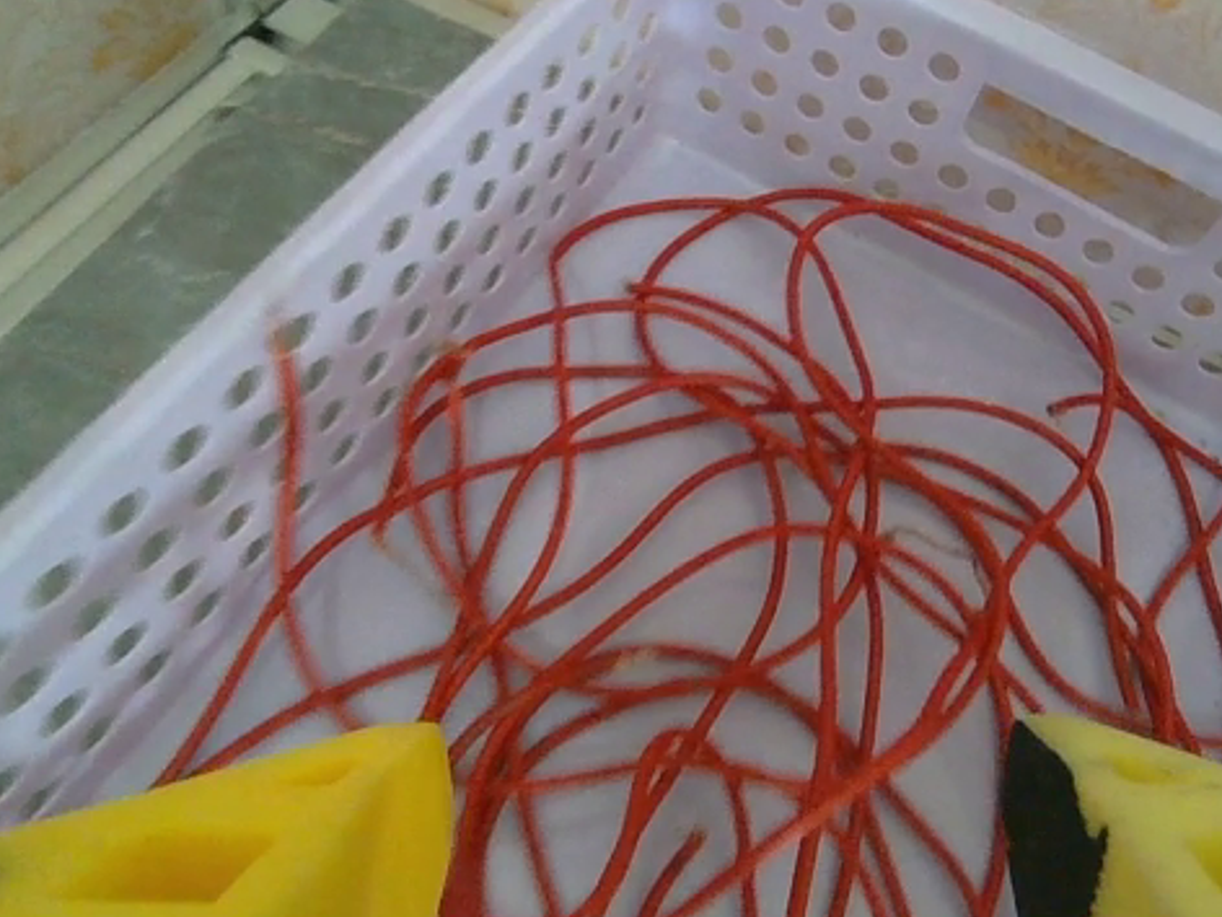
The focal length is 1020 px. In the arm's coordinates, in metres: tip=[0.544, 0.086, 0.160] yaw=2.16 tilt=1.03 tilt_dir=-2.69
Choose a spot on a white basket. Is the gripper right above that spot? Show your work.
White basket: pixel (741, 47)
Where the gripper would land: (587, 914)
Error right in the image ≈ 0.027 m
Error up in the image ≈ 0.213 m
Image right, in the arm's axes = (cos(yaw), sin(yaw)) = (cos(2.16), sin(2.16)) = (-0.556, 0.831)
Image up, in the arm's axes = (-sin(yaw), cos(yaw)) = (-0.831, -0.556)
Move = error right × image right + error up × image up = 0.027 × (-0.556, 0.831) + 0.213 × (-0.831, -0.556) = (-0.192, -0.096) m
Target = tip + move = (0.544, 0.086) + (-0.192, -0.096) = (0.352, -0.010) m
Length of the move = √((-0.192)² + (-0.096)²) = 0.215 m
Lined up (within 0.02 m)? 0.215 ≥ 0.02, so no
